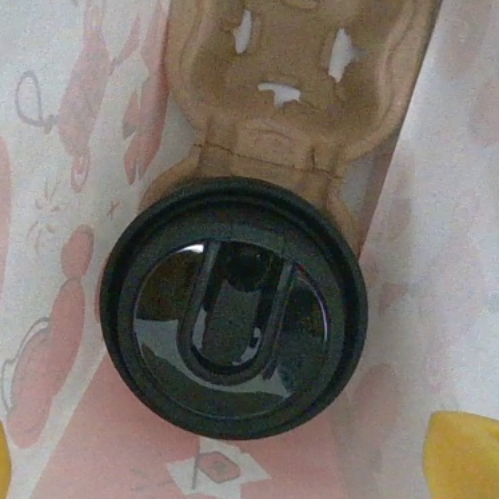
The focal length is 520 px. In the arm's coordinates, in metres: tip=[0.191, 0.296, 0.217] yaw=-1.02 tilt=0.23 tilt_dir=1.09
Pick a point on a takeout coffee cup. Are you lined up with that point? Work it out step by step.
Takeout coffee cup: pixel (234, 307)
Where the gripper would land: (241, 306)
Error right in the picture ~ -0.003 m
Error up in the picture ~ -0.001 m
Picture right, in the arm's axes = (cos(yaw), sin(yaw)) = (cos(-1.02), sin(-1.02)) = (0.523, -0.852)
Picture up, in the arm's axes = (-sin(yaw), cos(yaw)) = (0.852, 0.523)
Move = error right * picture right + error up * picture up = -0.003 * (0.523, -0.852) + (-0.001) * (0.852, 0.523) = (-0.002, 0.002) m
Target = tip + move = (0.191, 0.296) + (-0.002, 0.002) = (0.189, 0.298) m
Length of the move = sqrt((-0.002)**2 + 0.002**2) = 0.003 m
Lined up (within 0.02 m)? 0.003 < 0.02, so yes
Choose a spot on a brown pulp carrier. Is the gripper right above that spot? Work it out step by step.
Brown pulp carrier: pixel (298, 4)
Where the gripper would land: (241, 306)
Error right in the picture ~ 0.020 m
Error up in the picture ~ 0.107 m
Picture right, in the arm's axes = (cos(yaw), sin(yaw)) = (cos(-1.02), sin(-1.02)) = (0.523, -0.852)
Picture up, in the arm's axes = (-sin(yaw), cos(yaw)) = (0.852, 0.523)
Move = error right * picture right + error up * picture up = 0.020 * (0.523, -0.852) + 0.107 * (0.852, 0.523) = (0.102, 0.039) m
Target = tip + move = (0.191, 0.296) + (0.102, 0.039) = (0.293, 0.335) m
Length of the move = sqrt(0.102**2 + 0.039**2) = 0.109 m
Lined up (within 0.02 m)? 0.109 >= 0.02, so no
